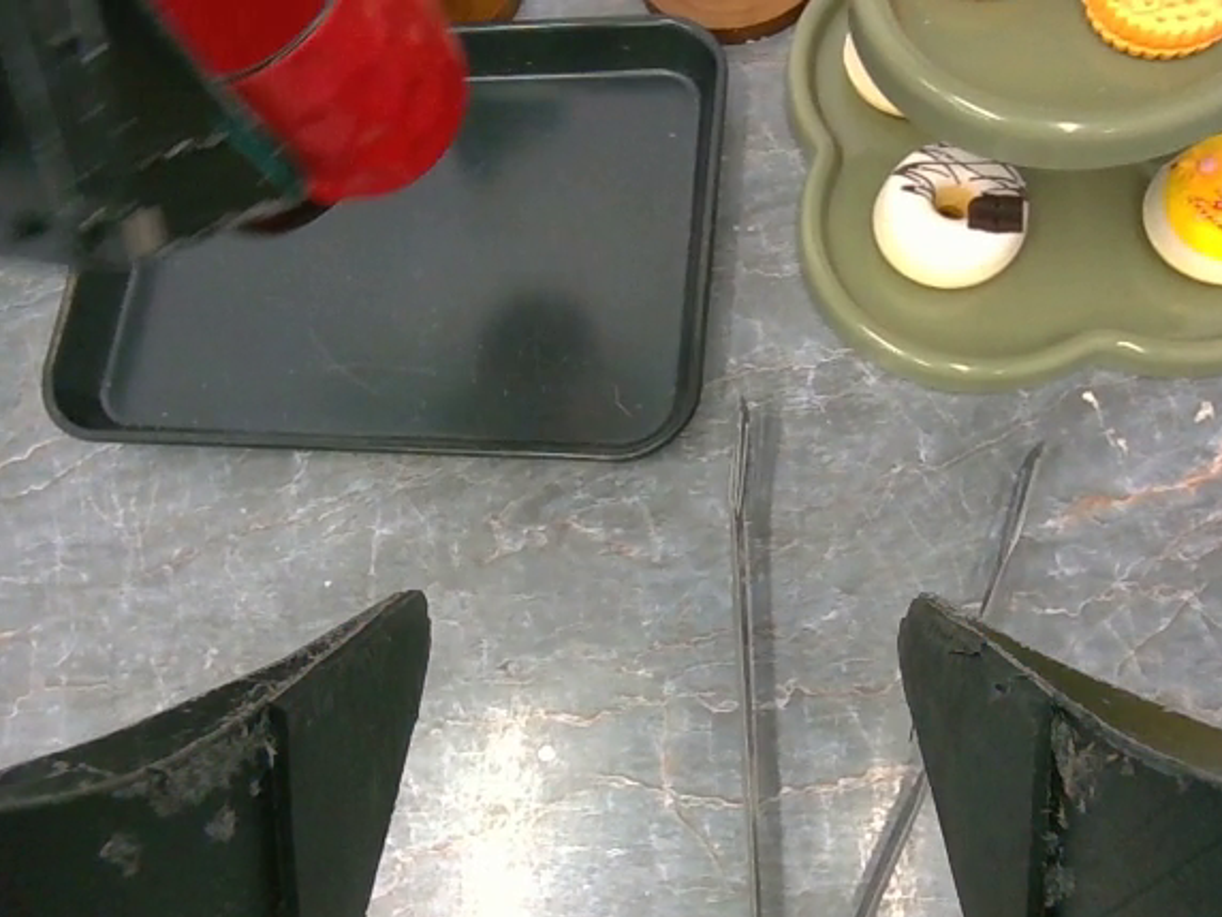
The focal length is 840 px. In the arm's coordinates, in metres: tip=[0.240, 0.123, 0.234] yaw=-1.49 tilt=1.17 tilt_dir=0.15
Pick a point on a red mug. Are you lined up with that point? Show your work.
Red mug: at (355, 80)
Spot straight below the gripper: (748, 698)
Error right in the picture ≈ -0.104 m
Error up in the picture ≈ 0.180 m
Picture right, in the arm's axes = (cos(yaw), sin(yaw)) = (cos(-1.49), sin(-1.49)) = (0.081, -0.997)
Picture up, in the arm's axes = (-sin(yaw), cos(yaw)) = (0.997, 0.081)
Move = error right × picture right + error up × picture up = -0.104 × (0.081, -0.997) + 0.180 × (0.997, 0.081) = (0.171, 0.118) m
Target = tip + move = (0.240, 0.123) + (0.171, 0.118) = (0.411, 0.241) m
Length of the move = √(0.171² + 0.118²) = 0.208 m
Lined up (within 0.02 m)? 0.208 ≥ 0.02, so no
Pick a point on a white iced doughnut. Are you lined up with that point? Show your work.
White iced doughnut: at (953, 204)
Spot straight below the gripper: (748, 698)
Error right in the picture ≈ 0.104 m
Error up in the picture ≈ 0.220 m
Picture right, in the arm's axes = (cos(yaw), sin(yaw)) = (cos(-1.49), sin(-1.49)) = (0.081, -0.997)
Picture up, in the arm's axes = (-sin(yaw), cos(yaw)) = (0.997, 0.081)
Move = error right × picture right + error up × picture up = 0.104 × (0.081, -0.997) + 0.220 × (0.997, 0.081) = (0.228, -0.086) m
Target = tip + move = (0.240, 0.123) + (0.228, -0.086) = (0.468, 0.037) m
Length of the move = √(0.228² + (-0.086)²) = 0.244 m
Lined up (within 0.02 m)? 0.244 ≥ 0.02, so no
